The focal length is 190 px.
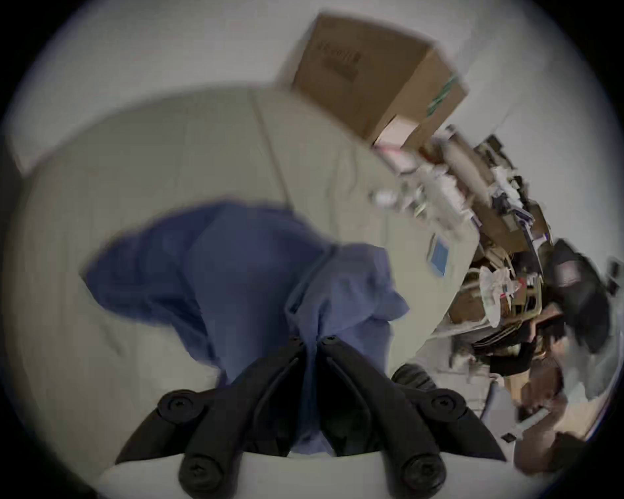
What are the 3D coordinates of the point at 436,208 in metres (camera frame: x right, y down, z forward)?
(0.458, -0.152, 0.585)

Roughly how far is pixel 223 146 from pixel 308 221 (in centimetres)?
27.9

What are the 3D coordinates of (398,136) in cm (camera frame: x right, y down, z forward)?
(36.8, -48.1, 65.6)

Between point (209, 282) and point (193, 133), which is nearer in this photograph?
point (209, 282)

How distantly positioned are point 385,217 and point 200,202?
1.362 ft

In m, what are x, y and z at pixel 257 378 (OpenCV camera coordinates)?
(-0.021, 0.051, 0.061)

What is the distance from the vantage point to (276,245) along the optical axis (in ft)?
0.843

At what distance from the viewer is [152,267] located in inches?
7.88

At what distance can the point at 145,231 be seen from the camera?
0.718 feet

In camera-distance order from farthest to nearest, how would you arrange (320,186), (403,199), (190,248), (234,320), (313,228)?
(403,199) > (320,186) > (313,228) > (190,248) > (234,320)

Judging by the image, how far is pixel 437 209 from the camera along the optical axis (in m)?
0.582

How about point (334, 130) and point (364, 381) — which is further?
point (334, 130)

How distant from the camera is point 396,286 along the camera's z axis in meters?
0.363

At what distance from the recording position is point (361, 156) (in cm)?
56.1

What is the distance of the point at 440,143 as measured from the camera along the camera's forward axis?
897 mm

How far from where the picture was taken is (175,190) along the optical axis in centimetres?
27.9

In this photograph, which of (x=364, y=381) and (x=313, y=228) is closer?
(x=364, y=381)

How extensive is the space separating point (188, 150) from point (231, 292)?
0.352m

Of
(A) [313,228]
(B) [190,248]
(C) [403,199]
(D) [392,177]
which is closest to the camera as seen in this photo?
(B) [190,248]

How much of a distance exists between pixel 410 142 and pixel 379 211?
1.981ft

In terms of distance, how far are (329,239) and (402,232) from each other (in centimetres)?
23.0

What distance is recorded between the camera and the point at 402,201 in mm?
473

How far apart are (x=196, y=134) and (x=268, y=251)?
1.292ft
